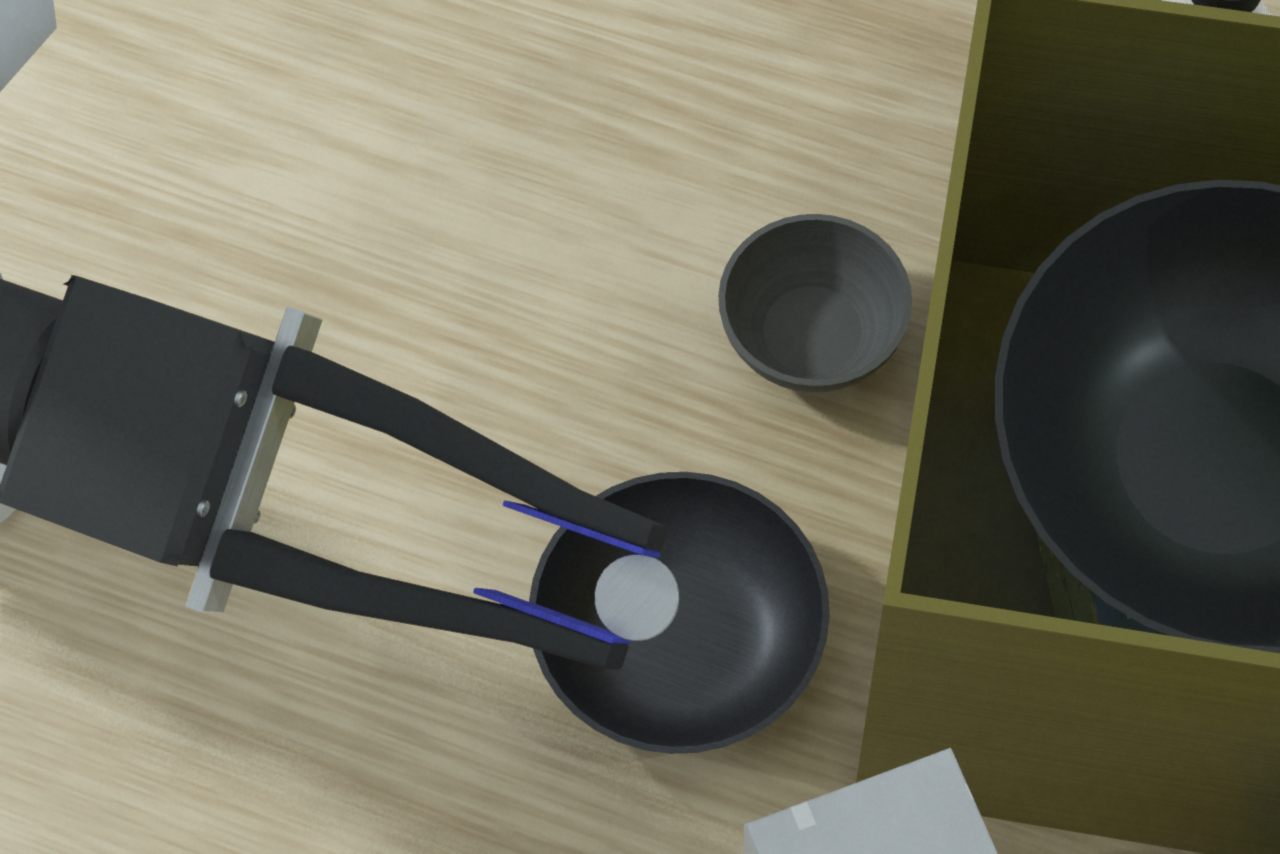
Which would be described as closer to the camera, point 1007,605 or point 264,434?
point 264,434

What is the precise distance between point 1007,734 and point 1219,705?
0.316ft

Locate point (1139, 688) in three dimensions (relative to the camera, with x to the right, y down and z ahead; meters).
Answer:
(0.176, 0.092, 0.949)

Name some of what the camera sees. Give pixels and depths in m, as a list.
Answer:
- bowl (814,302): 1.213 m

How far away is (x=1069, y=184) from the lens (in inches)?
45.00

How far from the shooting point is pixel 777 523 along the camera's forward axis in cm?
114.1

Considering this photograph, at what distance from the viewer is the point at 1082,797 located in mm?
1069

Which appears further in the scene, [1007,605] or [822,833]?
[1007,605]

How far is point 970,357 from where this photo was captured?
120.1cm

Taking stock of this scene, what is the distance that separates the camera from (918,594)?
1.15 meters

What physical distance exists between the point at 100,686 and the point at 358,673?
4.34 inches

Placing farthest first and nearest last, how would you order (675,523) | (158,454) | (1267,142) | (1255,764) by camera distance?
(675,523), (1267,142), (1255,764), (158,454)

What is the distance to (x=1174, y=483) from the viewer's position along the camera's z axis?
1.05m

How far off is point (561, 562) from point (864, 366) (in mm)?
164

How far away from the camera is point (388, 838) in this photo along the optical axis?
1.12 meters

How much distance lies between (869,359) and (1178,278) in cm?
17.1

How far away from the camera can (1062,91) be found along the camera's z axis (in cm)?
108.0

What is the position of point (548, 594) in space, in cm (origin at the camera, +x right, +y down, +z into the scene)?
(-3.9, 7.1, 113.5)
